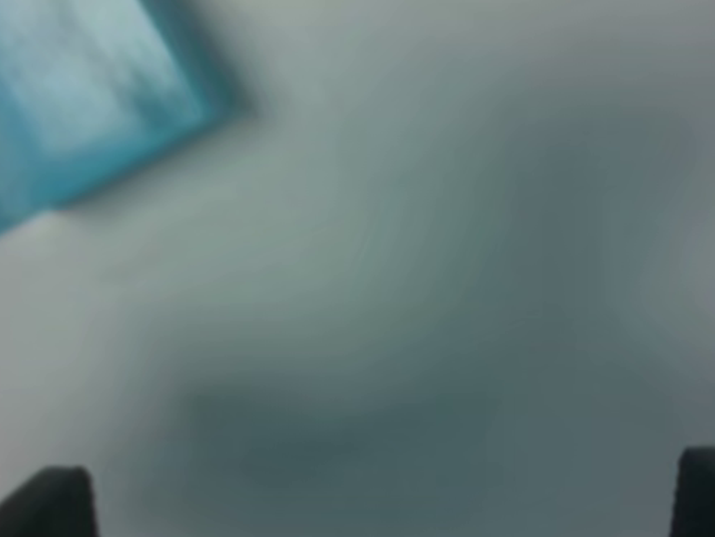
1. What's the z-distance of the point at column 502, row 393 from the camera in cm?
18.6cm
2. What is the Euclidean distance between the point at column 433, row 215 and the point at column 502, row 393 in cm?
4.3cm
3. camera-to-point at column 610, row 475 minus camera-to-point at column 28, row 531 in cm?
10.0cm
4. From the camera, how far is the point at column 433, row 215 in cm?
17.2cm
5. Is distance camera to the point at column 652, row 55 smaller than 10cm?
No
